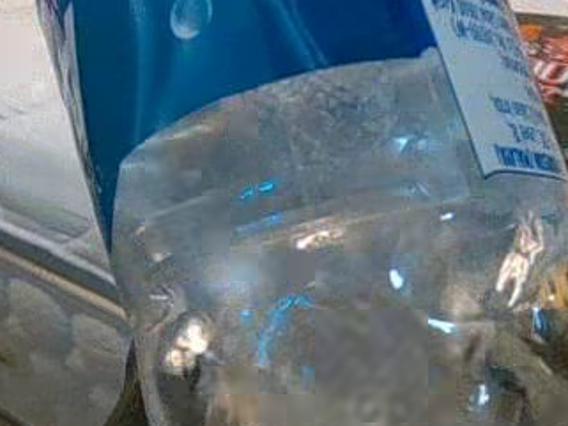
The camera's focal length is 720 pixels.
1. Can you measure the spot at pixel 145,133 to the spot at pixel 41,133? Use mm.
433
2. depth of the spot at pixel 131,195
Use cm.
7.2
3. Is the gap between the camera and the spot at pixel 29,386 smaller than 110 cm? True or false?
true
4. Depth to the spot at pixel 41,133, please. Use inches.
18.8
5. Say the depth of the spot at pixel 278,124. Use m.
0.069
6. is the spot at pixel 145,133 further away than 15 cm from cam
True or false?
false
